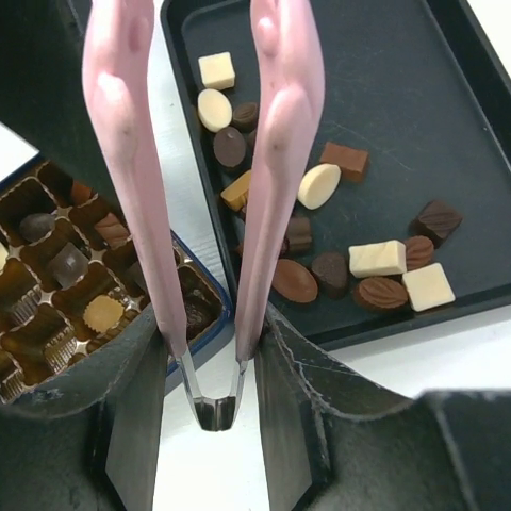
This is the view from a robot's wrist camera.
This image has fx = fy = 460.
Suppose someone pokes the black tray at pixel 422,103 so it slides left in the picture; does it go away from the centre or toward the centre of the frame? Toward the centre.
Counting pixel columns from the left edge, does the black tray at pixel 422,103 come after the middle column? Yes.
